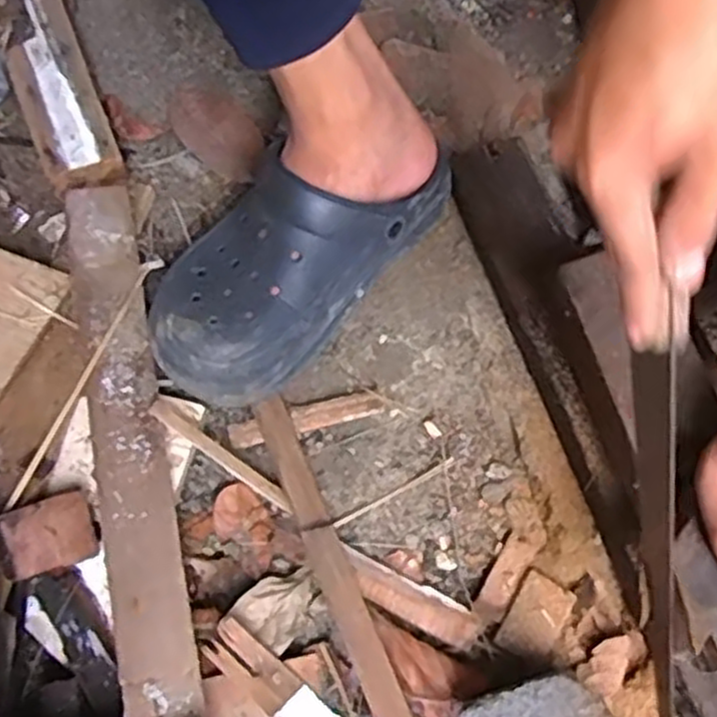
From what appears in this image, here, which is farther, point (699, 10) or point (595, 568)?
point (595, 568)

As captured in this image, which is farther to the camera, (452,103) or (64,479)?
(452,103)

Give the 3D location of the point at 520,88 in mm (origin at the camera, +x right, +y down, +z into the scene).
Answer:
(138, -230, 696)

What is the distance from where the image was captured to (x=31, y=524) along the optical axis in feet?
1.62

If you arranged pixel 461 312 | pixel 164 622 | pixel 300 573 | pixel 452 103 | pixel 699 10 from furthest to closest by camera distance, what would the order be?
pixel 452 103
pixel 461 312
pixel 300 573
pixel 164 622
pixel 699 10

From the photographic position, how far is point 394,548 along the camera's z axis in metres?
0.57

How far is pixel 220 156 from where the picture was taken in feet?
2.16

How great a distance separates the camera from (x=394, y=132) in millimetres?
555

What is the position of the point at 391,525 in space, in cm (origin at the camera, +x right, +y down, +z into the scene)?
(2.3, 12.0, 57.4)

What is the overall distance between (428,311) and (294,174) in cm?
15.4

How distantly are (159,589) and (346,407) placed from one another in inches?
7.06

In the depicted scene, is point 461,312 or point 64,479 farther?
point 461,312

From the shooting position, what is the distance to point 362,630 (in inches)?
19.69

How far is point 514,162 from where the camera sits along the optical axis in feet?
2.01

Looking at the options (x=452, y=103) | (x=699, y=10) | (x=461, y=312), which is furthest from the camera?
(x=452, y=103)

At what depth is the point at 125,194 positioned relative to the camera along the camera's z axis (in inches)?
23.41

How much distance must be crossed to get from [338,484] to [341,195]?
200mm

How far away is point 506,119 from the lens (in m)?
0.68

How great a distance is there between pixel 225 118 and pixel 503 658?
46.8cm

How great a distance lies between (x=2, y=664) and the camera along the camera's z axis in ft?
1.46

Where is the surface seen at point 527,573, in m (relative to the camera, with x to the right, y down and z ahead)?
(0.119, 0.152, 0.559)

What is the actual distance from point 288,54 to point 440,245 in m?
0.20

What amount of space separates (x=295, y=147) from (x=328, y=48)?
0.212 ft
